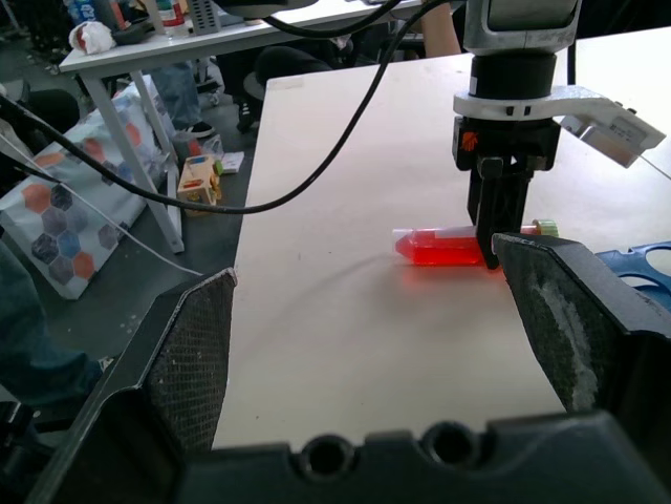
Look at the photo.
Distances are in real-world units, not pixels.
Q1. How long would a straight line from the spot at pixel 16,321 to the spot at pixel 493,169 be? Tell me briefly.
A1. Looks like 36.9 in.

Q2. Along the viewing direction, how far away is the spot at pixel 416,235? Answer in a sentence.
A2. I'd estimate 11.9 in.

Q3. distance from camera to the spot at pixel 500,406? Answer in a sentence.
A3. It's 9.0 in away.

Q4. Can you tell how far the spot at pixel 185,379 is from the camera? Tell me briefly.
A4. Depth: 2.8 in.

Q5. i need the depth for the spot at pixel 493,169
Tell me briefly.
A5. Approximately 9.4 in.

